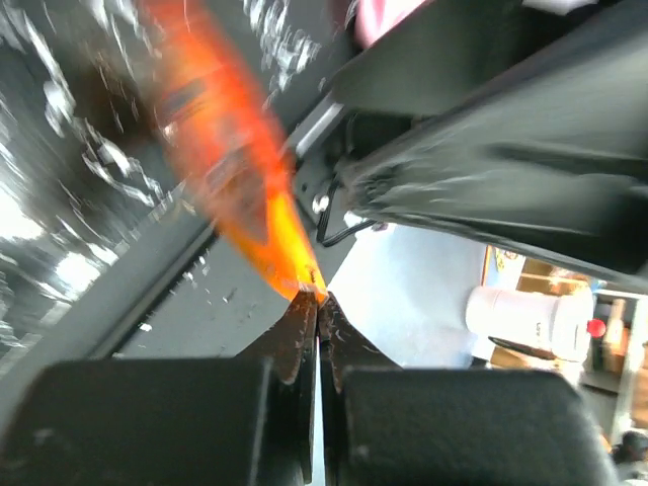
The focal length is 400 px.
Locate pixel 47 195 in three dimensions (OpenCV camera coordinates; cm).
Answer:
(-14.7, -2.7, 20.6)

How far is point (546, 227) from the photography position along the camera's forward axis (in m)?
0.101

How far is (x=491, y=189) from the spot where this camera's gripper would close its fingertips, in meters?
0.077

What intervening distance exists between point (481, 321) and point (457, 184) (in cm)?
57.5

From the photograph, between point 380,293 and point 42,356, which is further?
point 380,293

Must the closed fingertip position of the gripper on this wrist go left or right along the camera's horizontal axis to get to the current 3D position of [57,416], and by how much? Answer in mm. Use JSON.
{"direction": "left", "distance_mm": 19}

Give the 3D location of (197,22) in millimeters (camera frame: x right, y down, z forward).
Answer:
(-85, -149, 260)

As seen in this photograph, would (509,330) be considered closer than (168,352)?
No

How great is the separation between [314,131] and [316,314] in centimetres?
25.7

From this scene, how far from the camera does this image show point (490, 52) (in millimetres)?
162

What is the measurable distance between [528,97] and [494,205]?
2.6cm

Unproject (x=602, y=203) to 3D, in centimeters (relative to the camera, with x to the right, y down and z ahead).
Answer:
(6.7, -1.1, 9.5)

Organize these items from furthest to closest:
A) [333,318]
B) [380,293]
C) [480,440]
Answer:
[380,293]
[333,318]
[480,440]

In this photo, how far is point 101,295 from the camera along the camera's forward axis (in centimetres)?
23.3

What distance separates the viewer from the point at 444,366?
59.0cm

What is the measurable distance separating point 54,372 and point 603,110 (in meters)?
0.100

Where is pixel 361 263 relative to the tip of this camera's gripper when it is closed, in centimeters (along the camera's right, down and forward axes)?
(4.0, -0.2, 26.2)

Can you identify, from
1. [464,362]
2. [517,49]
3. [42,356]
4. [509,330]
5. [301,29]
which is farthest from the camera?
[464,362]

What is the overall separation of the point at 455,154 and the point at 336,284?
300 millimetres

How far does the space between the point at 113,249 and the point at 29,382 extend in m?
0.082

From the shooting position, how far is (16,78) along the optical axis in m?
0.193

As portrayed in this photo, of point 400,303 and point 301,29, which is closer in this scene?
point 301,29

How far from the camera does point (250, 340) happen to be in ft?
1.016

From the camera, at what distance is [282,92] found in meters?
0.319

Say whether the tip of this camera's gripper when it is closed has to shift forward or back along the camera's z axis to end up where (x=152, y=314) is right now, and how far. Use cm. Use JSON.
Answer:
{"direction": "forward", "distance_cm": 10.4}

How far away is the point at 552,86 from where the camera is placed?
0.256ft

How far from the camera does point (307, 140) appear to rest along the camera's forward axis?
0.337 meters
